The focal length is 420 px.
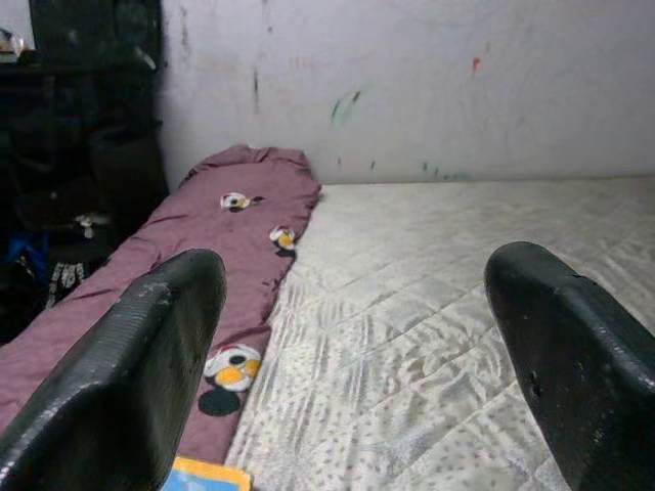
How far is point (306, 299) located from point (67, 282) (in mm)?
847

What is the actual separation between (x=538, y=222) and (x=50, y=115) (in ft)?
4.287

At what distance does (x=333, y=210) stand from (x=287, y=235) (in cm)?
27.3

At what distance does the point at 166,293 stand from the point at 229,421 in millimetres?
547

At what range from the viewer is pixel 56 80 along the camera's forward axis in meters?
1.050

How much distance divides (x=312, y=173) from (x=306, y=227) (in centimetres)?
40.4

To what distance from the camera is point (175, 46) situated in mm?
1361

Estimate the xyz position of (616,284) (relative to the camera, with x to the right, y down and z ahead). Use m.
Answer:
(0.560, 0.078, 0.811)

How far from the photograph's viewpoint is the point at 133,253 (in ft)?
3.355

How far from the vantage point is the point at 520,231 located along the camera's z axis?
3.435 ft

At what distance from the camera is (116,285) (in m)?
0.893

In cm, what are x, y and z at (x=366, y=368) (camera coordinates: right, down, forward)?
(5.6, 19.1, 64.4)

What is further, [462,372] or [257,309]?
[257,309]

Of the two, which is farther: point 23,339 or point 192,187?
point 192,187

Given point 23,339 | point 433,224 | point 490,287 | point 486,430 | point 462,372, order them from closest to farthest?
point 490,287
point 486,430
point 462,372
point 23,339
point 433,224

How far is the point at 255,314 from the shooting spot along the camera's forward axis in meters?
0.748

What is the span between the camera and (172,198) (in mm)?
1277

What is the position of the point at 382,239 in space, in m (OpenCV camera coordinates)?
(0.129, -0.013, 1.049)

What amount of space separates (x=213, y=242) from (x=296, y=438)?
59.9 cm

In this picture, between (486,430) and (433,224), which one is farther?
(433,224)

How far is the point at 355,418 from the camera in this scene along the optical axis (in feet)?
1.842

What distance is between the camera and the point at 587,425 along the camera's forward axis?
2.58 inches

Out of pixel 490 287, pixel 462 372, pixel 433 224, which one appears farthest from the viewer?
pixel 433 224
